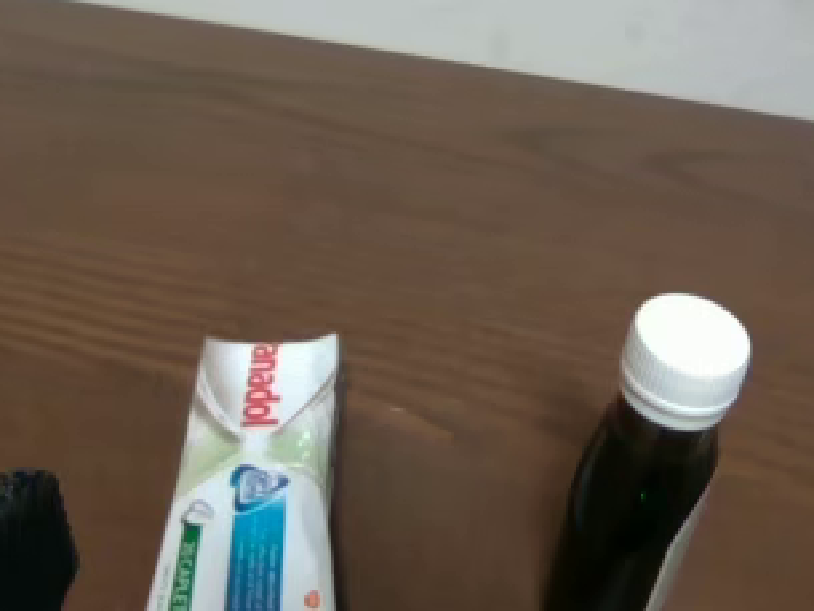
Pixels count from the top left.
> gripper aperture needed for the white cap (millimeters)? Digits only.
28
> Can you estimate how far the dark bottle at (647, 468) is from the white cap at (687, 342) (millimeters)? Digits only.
35
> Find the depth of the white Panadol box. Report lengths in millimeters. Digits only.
233
